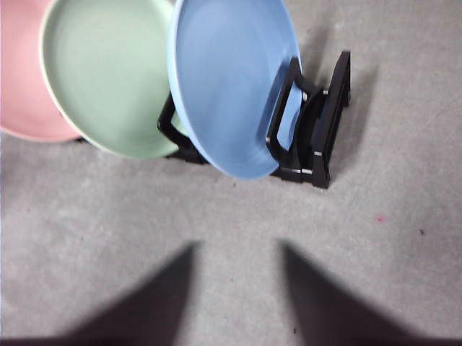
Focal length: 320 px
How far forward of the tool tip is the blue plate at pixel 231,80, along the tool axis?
22.2 cm

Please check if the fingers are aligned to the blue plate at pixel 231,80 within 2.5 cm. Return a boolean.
false

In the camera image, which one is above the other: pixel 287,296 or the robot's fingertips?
the robot's fingertips

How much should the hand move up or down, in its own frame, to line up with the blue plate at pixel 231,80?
up: 4.1 cm

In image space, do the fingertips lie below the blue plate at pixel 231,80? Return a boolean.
true

